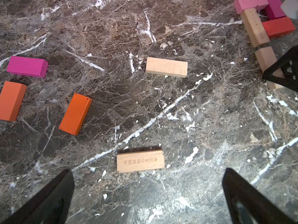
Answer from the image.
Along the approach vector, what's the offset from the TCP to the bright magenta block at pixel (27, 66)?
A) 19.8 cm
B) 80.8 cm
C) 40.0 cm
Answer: A
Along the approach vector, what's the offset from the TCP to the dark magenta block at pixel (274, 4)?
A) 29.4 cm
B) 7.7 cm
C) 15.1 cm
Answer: A
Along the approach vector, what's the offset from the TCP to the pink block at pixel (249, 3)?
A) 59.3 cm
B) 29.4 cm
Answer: B
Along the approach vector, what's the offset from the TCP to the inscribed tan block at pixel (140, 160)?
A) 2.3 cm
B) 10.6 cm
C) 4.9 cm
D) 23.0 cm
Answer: B
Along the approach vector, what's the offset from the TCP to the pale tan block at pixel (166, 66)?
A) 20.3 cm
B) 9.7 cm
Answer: A
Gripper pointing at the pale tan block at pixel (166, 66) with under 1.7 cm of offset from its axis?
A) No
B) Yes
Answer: A
